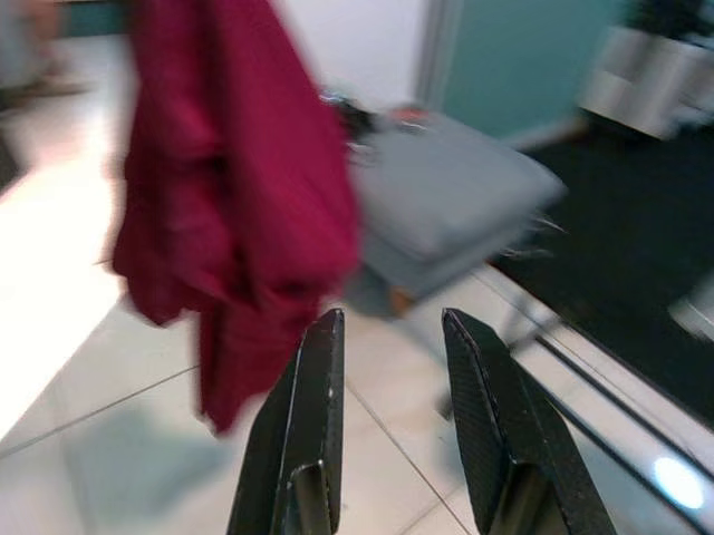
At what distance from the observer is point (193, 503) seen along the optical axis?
83.1 centimetres

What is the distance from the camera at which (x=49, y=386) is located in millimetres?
975

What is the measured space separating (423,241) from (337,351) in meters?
0.840

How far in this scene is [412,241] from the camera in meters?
0.921

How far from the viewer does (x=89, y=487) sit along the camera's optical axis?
0.841 metres

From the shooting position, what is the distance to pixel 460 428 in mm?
87

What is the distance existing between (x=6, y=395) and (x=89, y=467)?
282mm

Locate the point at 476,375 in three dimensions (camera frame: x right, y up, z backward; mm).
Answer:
(22, -21, -83)

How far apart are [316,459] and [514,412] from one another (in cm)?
3.3

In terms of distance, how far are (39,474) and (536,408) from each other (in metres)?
1.075

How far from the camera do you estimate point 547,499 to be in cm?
6.5

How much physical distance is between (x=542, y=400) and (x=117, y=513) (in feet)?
3.204

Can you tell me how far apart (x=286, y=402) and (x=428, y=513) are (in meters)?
0.916

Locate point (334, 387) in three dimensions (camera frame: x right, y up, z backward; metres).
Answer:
(-0.004, -0.022, -0.079)

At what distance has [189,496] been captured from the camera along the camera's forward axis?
0.839m

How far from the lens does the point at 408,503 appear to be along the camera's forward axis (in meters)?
0.866

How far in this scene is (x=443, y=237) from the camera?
0.927 meters

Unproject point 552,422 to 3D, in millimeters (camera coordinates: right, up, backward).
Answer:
(32, -27, -74)
